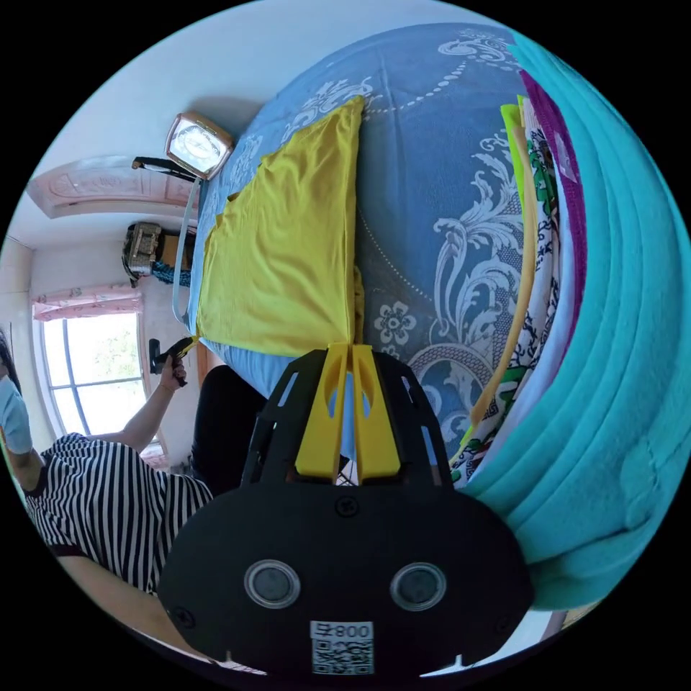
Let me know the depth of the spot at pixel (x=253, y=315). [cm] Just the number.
43.2
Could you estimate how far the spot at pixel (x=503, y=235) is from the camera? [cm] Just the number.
14.1
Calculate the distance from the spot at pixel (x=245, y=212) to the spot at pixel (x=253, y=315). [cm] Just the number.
34.9
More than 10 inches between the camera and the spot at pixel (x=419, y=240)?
no
